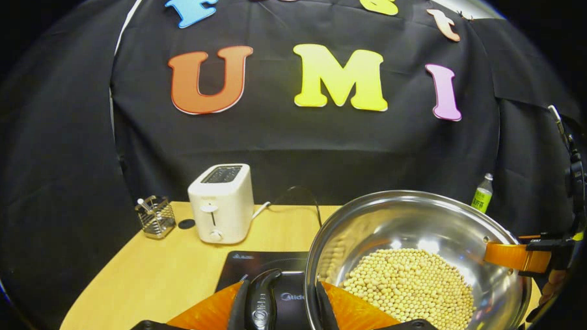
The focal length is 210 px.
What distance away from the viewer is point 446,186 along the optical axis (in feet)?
2.36

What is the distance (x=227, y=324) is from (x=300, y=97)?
717 millimetres

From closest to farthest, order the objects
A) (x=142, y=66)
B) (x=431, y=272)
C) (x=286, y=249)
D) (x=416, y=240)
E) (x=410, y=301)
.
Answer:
(x=410, y=301) < (x=431, y=272) < (x=416, y=240) < (x=286, y=249) < (x=142, y=66)

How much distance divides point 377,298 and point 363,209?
0.350 ft

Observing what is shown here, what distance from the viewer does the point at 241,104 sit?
66.8 cm

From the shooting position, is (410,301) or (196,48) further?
(196,48)

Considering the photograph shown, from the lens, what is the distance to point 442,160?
0.71 m

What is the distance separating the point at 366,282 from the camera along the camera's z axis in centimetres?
16.8

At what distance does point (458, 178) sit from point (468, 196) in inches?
4.86

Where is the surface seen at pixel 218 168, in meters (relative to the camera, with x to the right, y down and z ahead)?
(-0.209, 0.007, 0.559)

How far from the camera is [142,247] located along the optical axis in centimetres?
37.9

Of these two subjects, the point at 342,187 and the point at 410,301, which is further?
the point at 342,187

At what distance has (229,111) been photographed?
666 mm

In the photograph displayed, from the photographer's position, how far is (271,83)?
664 mm

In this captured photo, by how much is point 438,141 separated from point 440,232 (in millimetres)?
666

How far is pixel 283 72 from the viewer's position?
65.8cm

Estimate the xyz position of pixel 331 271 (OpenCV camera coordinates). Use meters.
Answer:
(0.036, 0.111, 0.167)
